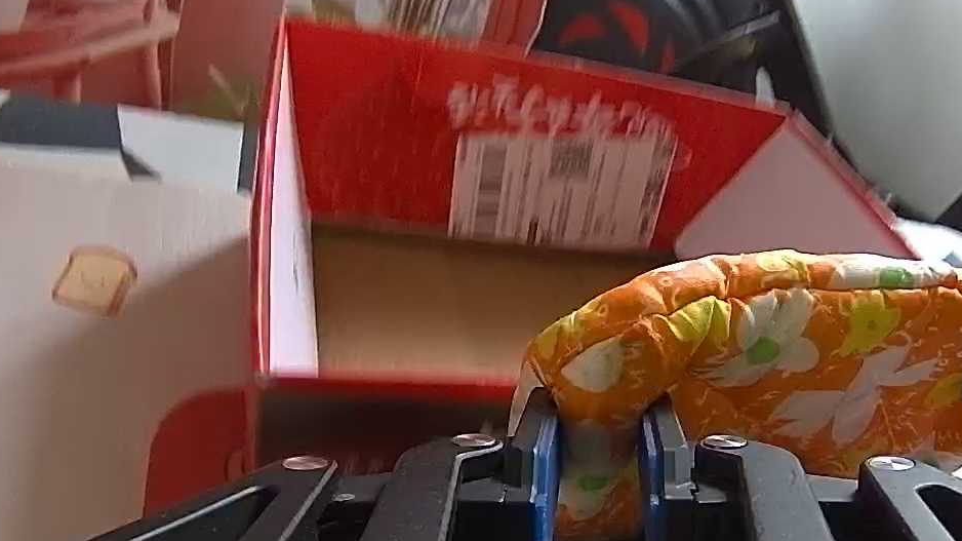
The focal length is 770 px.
Query: To get to the orange floral cloth at <840, 358>, must the red box at <446, 196> move right or left in the picture?
Result: Right.
Query: Looking at the picture, would you say the orange floral cloth at <840, 358> is left or right of the white shipping label at <520, 187>?
Result: Right.
Query: i need to know: does the orange floral cloth at <840, 358> go farther from the camera or closer to the camera when it's moved to the red box at <446, 196>?
Result: Farther.
Query: If the orange floral cloth at <840, 358> is the reference, is the white shipping label at <520, 187> closer to the camera or farther away?
Result: Farther.
